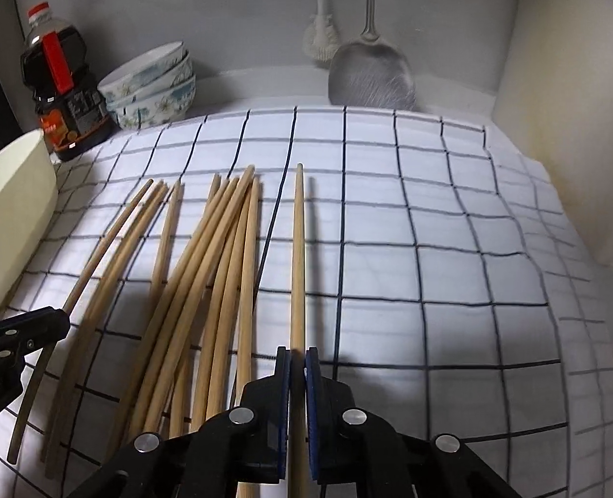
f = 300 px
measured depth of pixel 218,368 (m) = 0.13
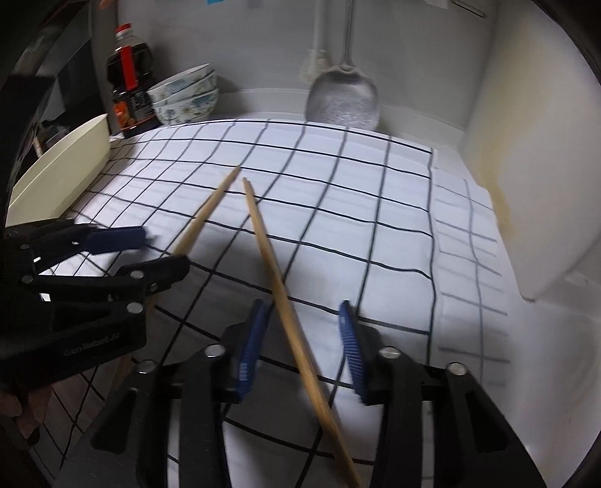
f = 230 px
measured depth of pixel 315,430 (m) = 0.09
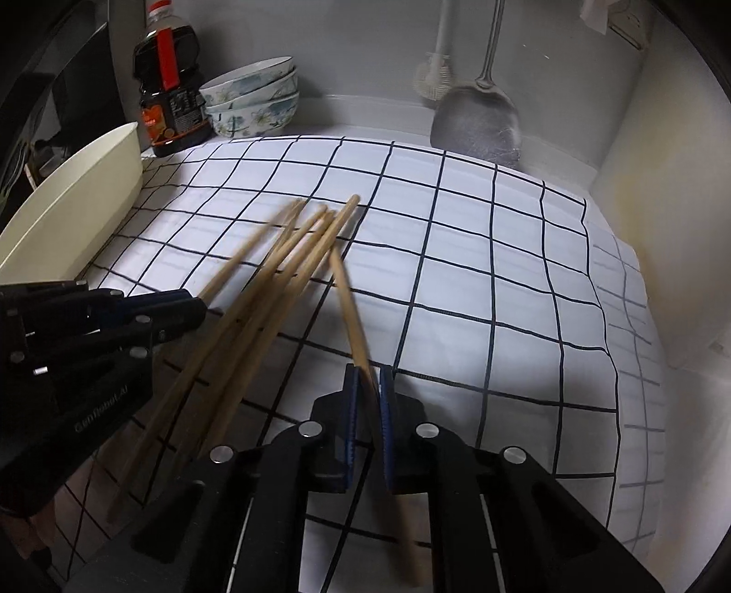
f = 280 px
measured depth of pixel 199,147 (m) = 0.27
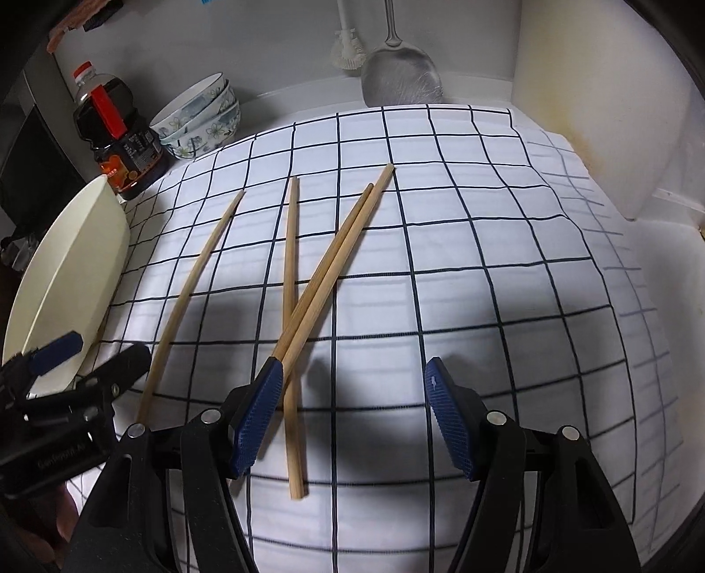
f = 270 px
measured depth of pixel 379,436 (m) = 0.12
